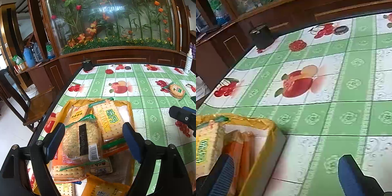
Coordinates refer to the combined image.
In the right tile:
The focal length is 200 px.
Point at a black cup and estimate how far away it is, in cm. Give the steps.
Location: (262, 36)
Edge pixels: (252, 43), (270, 31)
Apparent size = sqrt((270 - 252)^2 + (43 - 31)^2) = 22 px
True size: about 6.2 cm
Depth = focal length * true size / apparent size = 200 * 6.2 / 22 = 56.4 cm
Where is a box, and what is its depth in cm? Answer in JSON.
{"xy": [270, 138], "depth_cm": 23.7}
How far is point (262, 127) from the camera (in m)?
0.27
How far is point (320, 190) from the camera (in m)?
0.20
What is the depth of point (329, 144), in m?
0.23
